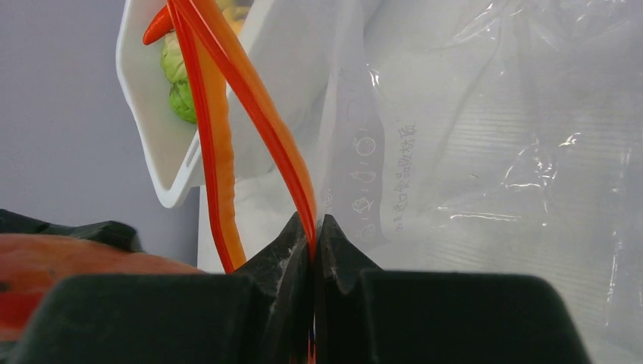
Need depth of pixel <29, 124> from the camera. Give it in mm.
497 millimetres.
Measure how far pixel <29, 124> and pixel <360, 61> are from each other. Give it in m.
0.51 metres.
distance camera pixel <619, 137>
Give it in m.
0.22 metres.
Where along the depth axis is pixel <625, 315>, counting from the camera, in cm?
22 centimetres.
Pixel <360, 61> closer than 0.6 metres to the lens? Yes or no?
Yes.
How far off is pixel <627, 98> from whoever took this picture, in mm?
213 millimetres.
